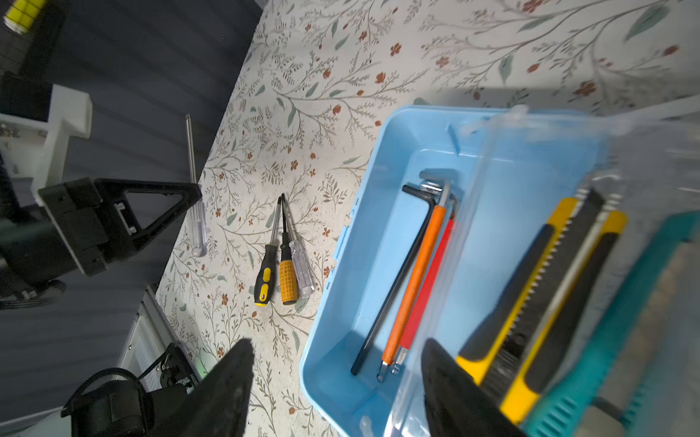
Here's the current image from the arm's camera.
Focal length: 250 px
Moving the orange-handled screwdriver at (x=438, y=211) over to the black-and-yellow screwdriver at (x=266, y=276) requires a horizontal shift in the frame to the left.
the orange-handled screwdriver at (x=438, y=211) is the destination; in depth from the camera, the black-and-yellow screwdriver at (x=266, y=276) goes closer
